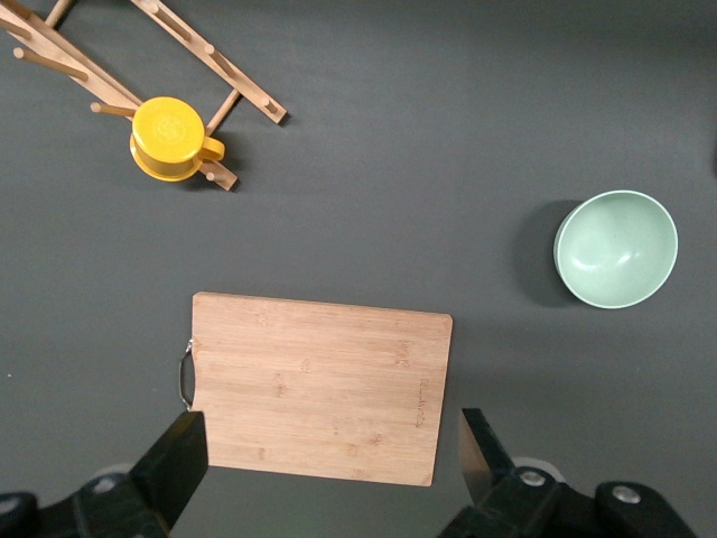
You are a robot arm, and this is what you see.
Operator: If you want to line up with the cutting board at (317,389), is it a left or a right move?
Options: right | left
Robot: left
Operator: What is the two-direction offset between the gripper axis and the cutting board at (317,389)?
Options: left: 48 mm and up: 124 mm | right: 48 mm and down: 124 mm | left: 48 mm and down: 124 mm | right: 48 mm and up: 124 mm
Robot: left: 48 mm and down: 124 mm
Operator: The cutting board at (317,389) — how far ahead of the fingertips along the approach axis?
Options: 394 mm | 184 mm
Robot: 394 mm
